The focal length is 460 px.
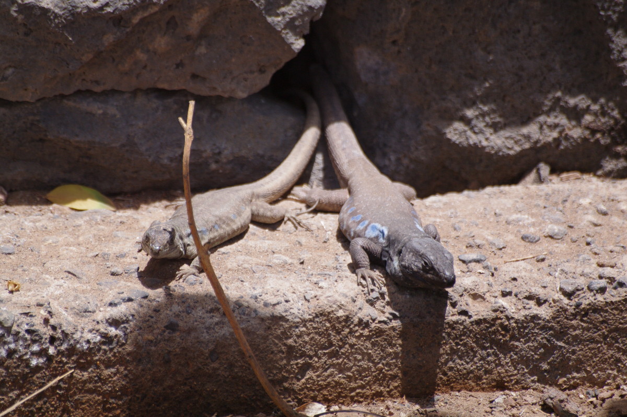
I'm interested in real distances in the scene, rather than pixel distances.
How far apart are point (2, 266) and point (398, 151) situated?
429 cm

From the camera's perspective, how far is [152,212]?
475 centimetres

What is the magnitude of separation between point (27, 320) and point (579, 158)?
596 cm

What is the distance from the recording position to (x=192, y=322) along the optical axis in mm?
3090

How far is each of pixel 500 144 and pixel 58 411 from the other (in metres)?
5.11

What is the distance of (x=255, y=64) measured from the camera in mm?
4770

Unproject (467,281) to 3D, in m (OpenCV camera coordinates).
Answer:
(1.20, 0.57, 3.57)

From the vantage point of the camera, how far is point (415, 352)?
3377 millimetres

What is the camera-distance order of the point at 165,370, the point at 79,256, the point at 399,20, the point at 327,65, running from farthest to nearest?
the point at 327,65 > the point at 399,20 > the point at 79,256 > the point at 165,370

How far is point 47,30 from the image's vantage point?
390 cm

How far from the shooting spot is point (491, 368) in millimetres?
3482

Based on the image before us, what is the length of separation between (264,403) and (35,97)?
3469 mm

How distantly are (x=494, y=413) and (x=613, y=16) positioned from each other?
4.36 m

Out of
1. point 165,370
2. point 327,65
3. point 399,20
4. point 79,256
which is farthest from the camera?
point 327,65

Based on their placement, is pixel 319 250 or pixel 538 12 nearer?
pixel 319 250

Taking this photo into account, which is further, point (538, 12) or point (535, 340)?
point (538, 12)

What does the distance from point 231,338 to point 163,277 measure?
31.6 inches

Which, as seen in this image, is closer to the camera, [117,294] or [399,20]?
[117,294]

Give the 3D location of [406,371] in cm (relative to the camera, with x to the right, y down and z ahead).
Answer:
(69, 121, 340)

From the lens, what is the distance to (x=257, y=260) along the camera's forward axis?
385cm

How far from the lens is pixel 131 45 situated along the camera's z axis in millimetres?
4273

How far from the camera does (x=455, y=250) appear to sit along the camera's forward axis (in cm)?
400

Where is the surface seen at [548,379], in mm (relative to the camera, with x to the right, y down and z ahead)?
(1830, 1326, 3549)
